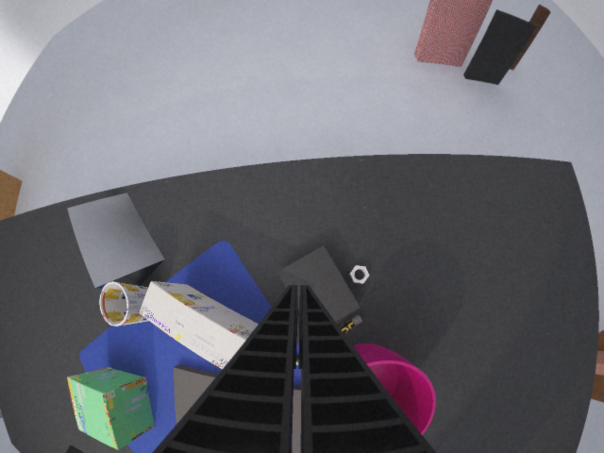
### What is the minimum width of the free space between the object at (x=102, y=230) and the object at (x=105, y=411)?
4.2 inches

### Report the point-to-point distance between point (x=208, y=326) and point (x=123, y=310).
5.2 inches

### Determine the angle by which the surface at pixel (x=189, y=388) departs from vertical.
90°

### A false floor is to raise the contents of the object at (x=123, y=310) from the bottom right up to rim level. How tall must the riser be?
2.3 inches

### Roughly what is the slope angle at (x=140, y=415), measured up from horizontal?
90°

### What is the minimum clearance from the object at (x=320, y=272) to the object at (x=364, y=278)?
0.3 inches

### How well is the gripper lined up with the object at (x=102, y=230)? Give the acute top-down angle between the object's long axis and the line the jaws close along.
46°

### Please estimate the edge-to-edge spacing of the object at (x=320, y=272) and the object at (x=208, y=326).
1.0 inches

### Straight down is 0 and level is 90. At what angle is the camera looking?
15°

